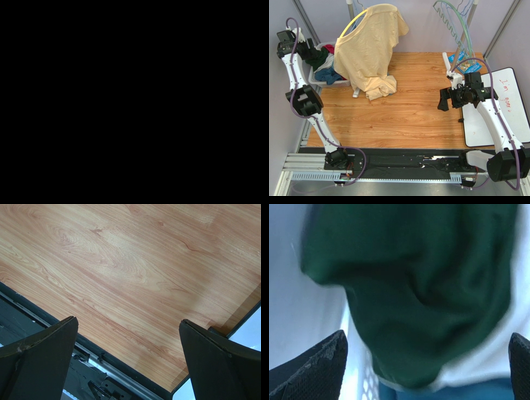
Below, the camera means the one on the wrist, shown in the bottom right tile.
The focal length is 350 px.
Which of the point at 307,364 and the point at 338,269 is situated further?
the point at 338,269

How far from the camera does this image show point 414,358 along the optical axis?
0.709ft

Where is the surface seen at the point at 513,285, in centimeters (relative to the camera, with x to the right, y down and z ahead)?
(7.6, -1.1, 22.9)

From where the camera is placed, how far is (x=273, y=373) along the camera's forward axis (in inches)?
4.06

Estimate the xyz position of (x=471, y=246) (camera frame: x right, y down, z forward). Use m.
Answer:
(0.044, -0.034, 0.213)

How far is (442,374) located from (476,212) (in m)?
0.103

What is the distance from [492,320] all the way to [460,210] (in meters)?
0.072

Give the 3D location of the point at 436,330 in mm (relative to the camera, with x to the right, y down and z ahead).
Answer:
(23, 17, 216)

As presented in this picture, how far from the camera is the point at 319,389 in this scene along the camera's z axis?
116 millimetres

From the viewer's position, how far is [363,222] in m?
0.224

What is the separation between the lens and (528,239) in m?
0.233

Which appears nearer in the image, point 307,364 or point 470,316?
point 307,364

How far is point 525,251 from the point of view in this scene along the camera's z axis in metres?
0.233

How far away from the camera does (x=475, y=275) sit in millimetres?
215

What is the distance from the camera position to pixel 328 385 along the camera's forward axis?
0.126 meters

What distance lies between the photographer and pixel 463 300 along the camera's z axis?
0.213m

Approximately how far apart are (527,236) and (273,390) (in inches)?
7.79

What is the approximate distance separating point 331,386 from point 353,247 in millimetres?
114

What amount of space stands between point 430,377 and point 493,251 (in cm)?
8.8

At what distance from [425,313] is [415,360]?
0.095 ft
